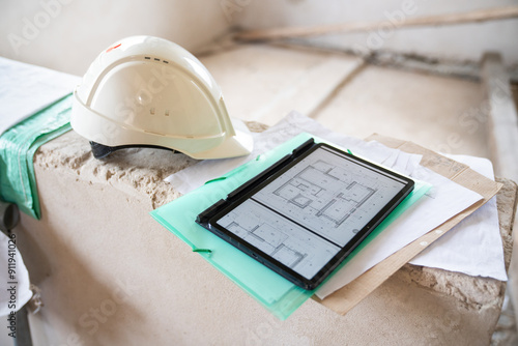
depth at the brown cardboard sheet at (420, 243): 777 millimetres
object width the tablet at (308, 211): 190 millimetres
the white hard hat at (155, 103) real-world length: 281 millimetres
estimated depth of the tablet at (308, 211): 814 millimetres
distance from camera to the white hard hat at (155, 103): 883 millimetres
